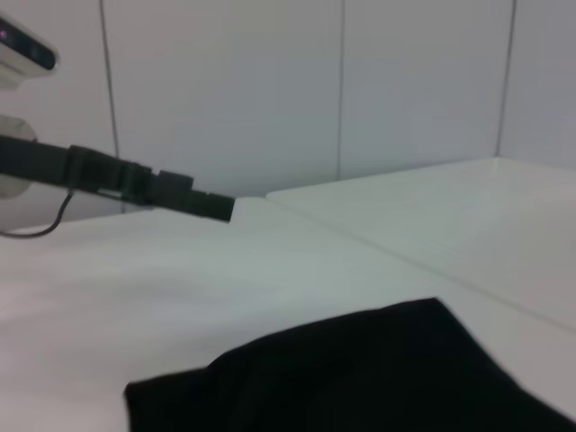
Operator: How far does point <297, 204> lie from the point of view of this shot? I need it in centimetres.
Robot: 82.2 centimetres
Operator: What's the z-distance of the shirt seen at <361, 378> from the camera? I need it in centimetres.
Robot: 38.0 centimetres
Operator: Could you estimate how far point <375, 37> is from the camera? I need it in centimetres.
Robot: 94.8 centimetres
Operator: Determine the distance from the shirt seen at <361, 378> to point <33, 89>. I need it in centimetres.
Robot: 58.0 centimetres
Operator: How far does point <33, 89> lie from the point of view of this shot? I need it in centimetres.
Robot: 71.5 centimetres
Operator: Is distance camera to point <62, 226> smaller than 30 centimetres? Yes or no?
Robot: no
